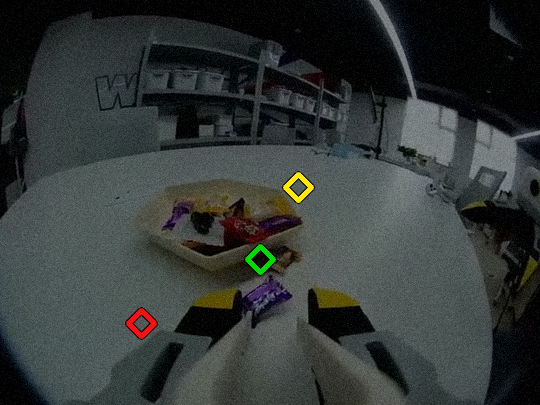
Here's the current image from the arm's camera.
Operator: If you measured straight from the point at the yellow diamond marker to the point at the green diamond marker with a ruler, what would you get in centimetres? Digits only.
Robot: 28.3
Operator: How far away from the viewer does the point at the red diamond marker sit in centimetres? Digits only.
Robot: 9.9
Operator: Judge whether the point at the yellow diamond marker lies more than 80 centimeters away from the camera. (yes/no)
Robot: No.
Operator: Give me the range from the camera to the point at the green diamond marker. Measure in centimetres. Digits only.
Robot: 19.4
